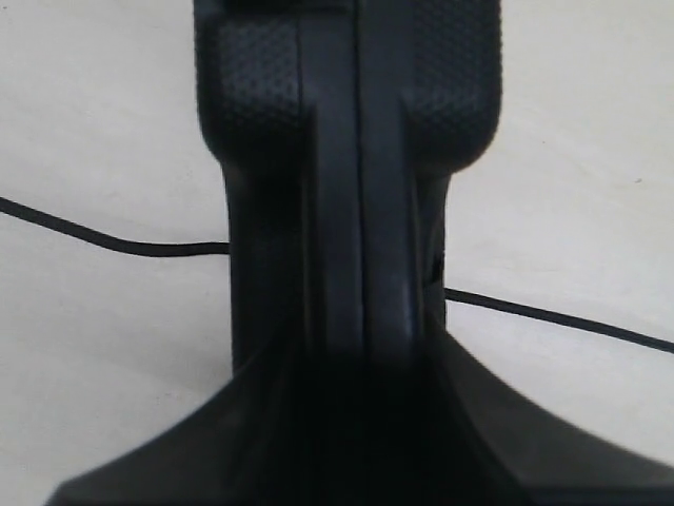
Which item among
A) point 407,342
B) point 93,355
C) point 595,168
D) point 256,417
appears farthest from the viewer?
point 595,168

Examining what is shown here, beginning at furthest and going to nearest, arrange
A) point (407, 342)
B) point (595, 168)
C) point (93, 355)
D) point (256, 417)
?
point (595, 168) > point (93, 355) > point (407, 342) > point (256, 417)

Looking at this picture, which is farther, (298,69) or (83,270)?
(83,270)

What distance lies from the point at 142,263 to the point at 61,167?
7.0 cm

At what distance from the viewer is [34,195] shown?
0.956 ft

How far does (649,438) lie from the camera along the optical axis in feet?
1.082

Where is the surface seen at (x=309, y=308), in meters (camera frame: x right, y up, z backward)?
(-0.005, -0.014, -0.098)

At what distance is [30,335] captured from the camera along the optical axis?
0.289 m

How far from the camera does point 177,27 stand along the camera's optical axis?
0.304m

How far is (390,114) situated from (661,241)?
0.310m

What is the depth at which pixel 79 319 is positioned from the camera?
0.292 metres

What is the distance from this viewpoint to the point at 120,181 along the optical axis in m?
0.297

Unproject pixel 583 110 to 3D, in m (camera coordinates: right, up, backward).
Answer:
(0.157, 0.078, -0.332)

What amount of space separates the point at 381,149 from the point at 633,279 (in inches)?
11.76

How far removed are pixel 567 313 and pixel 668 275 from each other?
7.2 centimetres

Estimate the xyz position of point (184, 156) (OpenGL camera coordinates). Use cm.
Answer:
(-8.7, 4.4, -30.1)

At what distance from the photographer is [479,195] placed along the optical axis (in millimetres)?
323

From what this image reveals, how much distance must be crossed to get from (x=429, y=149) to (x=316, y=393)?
0.052 metres

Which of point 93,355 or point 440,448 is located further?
point 93,355

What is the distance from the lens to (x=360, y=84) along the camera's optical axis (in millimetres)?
99

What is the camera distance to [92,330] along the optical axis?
292 mm

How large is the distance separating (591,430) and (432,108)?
30.3 centimetres

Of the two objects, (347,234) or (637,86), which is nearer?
(347,234)
